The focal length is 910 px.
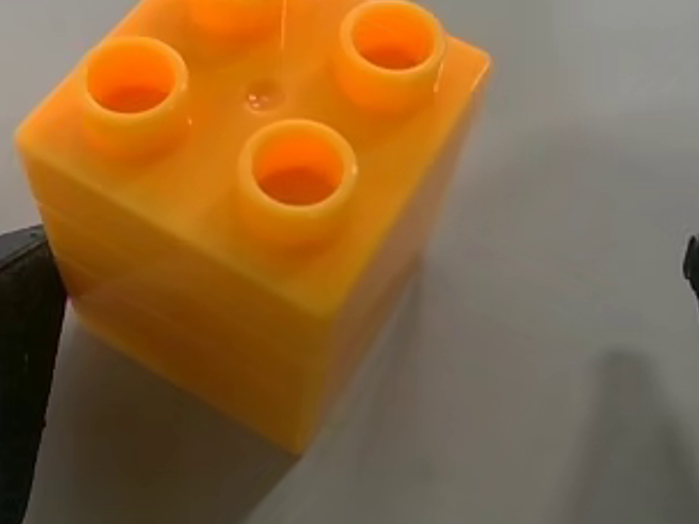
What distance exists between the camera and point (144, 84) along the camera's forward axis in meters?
0.081

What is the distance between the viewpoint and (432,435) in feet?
0.335

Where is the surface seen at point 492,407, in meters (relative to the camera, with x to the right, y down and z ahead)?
(0.016, 0.016, 0.104)

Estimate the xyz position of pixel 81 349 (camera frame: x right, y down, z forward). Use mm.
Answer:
(-31, 10, 104)

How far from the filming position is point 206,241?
2.97 inches

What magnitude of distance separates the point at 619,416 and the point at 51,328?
62mm

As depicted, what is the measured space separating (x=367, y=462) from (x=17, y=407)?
0.124 feet

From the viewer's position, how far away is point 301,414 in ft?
0.298

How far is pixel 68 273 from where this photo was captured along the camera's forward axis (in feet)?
0.302

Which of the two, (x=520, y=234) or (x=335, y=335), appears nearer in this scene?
(x=335, y=335)

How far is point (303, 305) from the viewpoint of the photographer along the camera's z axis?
2.87 inches

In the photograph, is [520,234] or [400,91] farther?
[520,234]

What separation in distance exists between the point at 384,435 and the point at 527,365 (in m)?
0.019

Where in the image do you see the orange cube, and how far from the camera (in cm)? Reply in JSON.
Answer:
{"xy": [257, 169], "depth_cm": 7.6}

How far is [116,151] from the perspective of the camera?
0.248ft

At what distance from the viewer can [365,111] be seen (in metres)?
0.084

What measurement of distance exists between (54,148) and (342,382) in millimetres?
40
